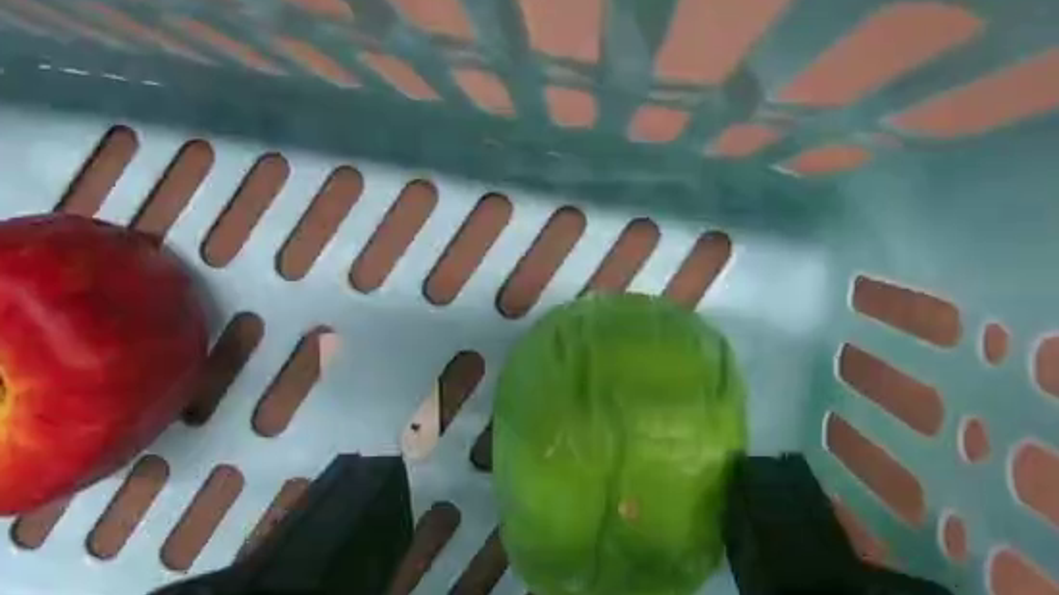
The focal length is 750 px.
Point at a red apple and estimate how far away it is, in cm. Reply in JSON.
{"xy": [85, 347], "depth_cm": 16.1}
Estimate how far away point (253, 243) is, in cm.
21.6
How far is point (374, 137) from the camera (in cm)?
21.5
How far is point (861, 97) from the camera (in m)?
0.11
